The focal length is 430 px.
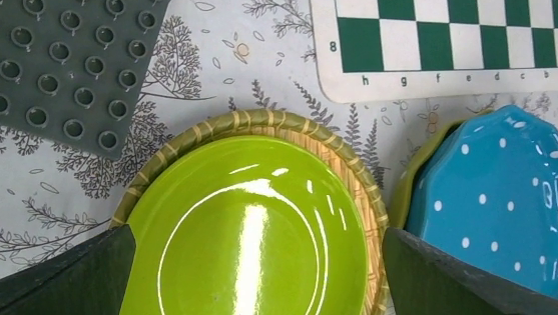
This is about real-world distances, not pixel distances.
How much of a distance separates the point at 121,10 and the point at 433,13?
235 mm

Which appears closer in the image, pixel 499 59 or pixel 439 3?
pixel 439 3

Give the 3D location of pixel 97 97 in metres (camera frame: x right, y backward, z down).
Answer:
(-0.087, -0.205, -0.029)

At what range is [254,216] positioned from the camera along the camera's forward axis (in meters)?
0.24

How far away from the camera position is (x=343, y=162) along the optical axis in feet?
0.86

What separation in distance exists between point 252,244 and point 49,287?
153 mm

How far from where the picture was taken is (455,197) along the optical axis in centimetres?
30.1

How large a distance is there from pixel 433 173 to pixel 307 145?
0.09 m

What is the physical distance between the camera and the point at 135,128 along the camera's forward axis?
8.73 inches

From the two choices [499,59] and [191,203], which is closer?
[191,203]

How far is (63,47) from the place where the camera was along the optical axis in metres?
0.20

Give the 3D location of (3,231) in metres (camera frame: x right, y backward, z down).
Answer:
(-0.126, -0.188, 0.034)

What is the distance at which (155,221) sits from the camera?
194 mm

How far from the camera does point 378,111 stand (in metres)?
0.31

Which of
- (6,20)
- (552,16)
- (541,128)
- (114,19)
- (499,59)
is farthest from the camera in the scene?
(552,16)

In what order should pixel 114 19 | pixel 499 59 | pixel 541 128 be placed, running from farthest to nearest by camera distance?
1. pixel 499 59
2. pixel 541 128
3. pixel 114 19

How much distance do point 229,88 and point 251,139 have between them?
0.04 m

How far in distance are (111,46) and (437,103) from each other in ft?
0.79

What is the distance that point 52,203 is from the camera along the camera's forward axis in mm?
200

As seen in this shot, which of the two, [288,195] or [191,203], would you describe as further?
[288,195]

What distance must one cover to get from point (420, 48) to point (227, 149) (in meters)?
0.19

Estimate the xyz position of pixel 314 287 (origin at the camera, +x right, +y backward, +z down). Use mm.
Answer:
(21, -255, 78)

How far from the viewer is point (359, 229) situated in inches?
10.17
